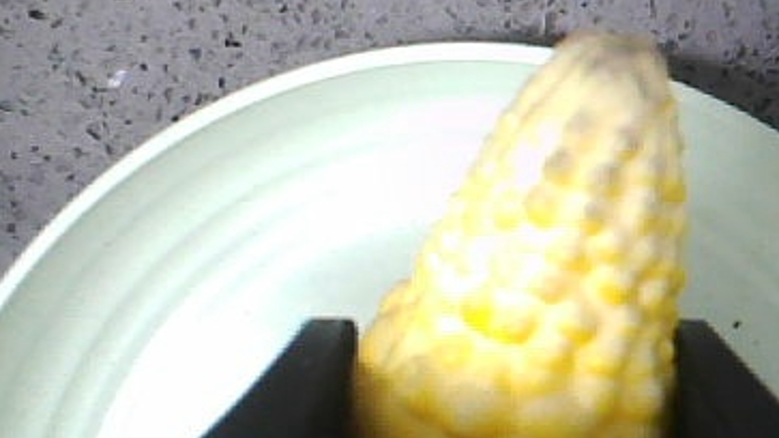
the white plate @ (x=275, y=209) distance (gripper tips) - 0.099 m.
